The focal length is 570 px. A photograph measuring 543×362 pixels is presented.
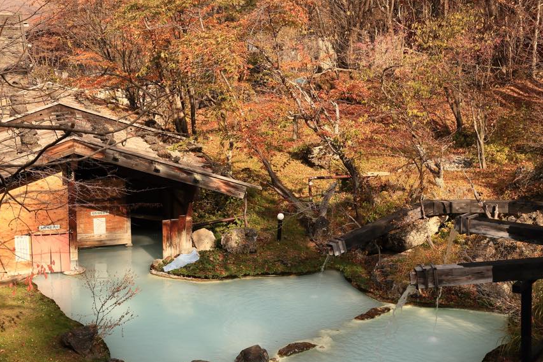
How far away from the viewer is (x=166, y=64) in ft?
69.2

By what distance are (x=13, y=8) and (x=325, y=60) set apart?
1425 cm

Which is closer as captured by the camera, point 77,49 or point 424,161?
point 424,161

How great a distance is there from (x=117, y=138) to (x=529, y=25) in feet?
61.3

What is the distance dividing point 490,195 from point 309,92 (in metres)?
8.53

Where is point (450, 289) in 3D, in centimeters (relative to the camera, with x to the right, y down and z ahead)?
(470, 285, 1511)

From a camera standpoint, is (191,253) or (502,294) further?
(191,253)

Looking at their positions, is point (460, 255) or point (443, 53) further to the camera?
point (443, 53)

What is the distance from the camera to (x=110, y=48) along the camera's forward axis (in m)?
24.9

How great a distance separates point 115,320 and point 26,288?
283 cm

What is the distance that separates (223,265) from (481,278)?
10037mm

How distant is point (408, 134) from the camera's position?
736 inches

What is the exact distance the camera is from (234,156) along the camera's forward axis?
999 inches

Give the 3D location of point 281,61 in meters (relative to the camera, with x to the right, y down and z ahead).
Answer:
(0.40, -4.66, 22.38)

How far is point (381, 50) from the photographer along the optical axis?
23.4m

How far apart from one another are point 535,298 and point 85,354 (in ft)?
31.1

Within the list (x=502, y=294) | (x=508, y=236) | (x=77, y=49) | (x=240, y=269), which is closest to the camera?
(x=508, y=236)

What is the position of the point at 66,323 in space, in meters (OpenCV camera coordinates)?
(-4.70, 3.25, 13.03)

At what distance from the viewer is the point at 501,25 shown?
87.4 ft

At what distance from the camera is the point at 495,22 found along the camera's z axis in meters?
27.7

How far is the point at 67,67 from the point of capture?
30216 mm

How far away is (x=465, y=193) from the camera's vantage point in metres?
19.8

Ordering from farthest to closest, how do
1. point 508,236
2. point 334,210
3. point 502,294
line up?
point 334,210 > point 502,294 > point 508,236
